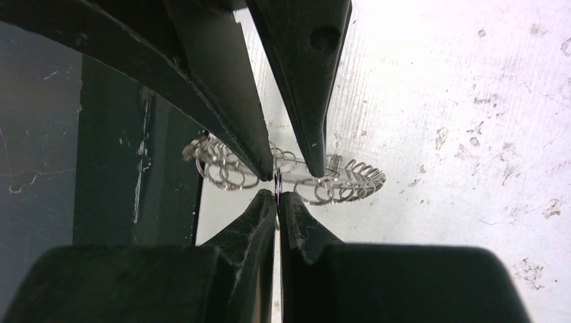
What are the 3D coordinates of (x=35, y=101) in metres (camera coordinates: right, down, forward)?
(-0.257, -0.061, 0.299)

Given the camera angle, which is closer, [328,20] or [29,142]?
[328,20]

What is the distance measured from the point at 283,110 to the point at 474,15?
195 mm

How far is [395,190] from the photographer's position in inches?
11.50

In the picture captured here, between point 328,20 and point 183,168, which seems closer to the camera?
point 328,20

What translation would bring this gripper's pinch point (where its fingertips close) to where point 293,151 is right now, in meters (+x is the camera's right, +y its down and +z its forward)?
(0.013, -0.028, 0.143)

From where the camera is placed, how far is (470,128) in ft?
0.92

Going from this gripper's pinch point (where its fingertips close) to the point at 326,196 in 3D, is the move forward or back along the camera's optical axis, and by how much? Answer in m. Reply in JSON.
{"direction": "forward", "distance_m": 0.148}

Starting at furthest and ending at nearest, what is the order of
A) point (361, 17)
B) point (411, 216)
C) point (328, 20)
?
point (411, 216) > point (361, 17) > point (328, 20)

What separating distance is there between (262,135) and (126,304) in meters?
0.11

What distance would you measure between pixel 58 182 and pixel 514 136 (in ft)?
1.53

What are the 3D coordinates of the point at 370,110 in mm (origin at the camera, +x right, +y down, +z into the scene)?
(83, -49, 282)

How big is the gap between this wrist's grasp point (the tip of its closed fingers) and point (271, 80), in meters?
0.17

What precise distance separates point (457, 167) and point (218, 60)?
10.69 inches

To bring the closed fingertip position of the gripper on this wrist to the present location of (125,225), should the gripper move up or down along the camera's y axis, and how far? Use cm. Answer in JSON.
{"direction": "down", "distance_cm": 5.1}

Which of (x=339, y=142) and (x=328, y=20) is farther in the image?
(x=339, y=142)

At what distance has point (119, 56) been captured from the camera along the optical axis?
7.3 cm

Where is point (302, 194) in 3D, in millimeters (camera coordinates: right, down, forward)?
(20, 34, 300)

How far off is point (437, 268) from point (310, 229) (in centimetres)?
6.0

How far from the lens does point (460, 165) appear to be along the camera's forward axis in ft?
0.93

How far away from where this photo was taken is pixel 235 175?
0.30m

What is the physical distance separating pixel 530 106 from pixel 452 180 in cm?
9.8

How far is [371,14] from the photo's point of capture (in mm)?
269

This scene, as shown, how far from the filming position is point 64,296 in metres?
0.03

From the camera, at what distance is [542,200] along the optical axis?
285 mm

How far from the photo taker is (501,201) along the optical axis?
0.29 meters

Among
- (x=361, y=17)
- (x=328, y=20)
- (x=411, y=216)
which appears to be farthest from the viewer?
(x=411, y=216)
